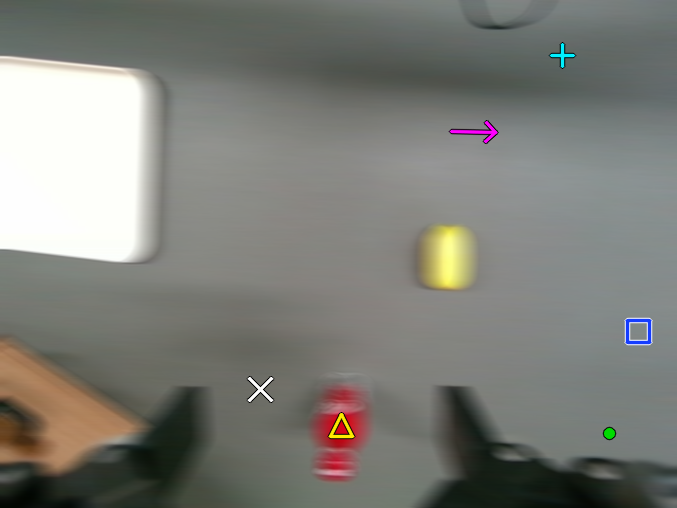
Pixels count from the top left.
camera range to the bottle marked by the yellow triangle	46.0 centimeters
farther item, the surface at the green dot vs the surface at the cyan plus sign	The surface at the green dot
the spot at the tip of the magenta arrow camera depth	53.8 centimeters
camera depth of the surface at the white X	60.6 centimeters
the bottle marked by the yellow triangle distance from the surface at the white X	18.9 centimeters
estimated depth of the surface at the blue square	57.6 centimeters
